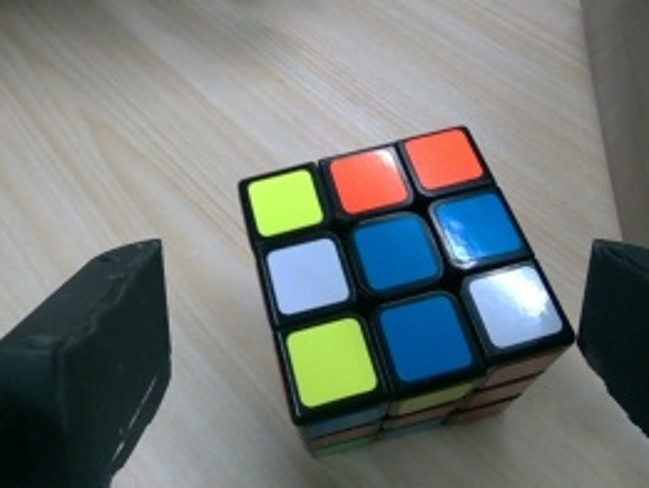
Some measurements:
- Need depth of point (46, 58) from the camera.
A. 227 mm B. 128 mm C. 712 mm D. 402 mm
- A.
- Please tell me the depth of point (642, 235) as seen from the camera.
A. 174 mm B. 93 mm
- A.
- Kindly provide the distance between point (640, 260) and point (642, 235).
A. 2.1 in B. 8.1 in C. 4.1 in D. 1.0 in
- C.
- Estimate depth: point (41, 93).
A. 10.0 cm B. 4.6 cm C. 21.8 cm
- C.
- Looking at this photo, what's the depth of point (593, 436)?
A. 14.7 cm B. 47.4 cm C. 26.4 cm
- A.
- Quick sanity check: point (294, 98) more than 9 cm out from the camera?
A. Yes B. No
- A.
